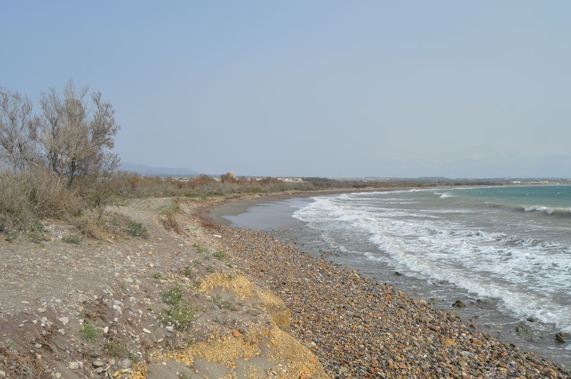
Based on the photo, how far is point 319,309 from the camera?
7.99 m

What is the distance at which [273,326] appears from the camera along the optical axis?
21.2 ft

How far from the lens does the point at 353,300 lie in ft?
28.8

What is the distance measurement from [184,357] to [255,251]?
30.1ft

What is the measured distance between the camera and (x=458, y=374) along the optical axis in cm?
576

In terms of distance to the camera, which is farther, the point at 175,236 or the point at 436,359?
the point at 175,236

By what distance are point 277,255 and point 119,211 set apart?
6.23 m

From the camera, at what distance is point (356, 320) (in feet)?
24.7

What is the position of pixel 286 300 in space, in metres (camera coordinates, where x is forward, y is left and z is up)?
(8.50, -0.03, -2.57)

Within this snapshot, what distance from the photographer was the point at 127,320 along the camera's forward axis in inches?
207

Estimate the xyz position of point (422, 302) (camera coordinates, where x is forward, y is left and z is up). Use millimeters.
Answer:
(9087, -3386, -2787)

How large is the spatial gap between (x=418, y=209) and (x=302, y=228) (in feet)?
52.9

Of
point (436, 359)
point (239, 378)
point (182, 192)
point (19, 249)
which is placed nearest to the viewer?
point (239, 378)

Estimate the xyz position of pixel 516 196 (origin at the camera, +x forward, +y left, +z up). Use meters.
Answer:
(57.81, -36.13, -1.12)

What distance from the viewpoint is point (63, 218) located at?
999 centimetres

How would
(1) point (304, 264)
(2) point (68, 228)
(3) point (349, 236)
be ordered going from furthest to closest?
(3) point (349, 236) > (1) point (304, 264) > (2) point (68, 228)

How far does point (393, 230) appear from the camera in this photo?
2011cm

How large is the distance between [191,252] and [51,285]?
446cm

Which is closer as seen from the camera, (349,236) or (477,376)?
(477,376)

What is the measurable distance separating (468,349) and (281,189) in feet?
214

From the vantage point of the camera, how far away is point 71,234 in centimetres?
887

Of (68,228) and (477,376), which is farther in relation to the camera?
(68,228)

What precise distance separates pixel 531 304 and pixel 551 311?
474mm
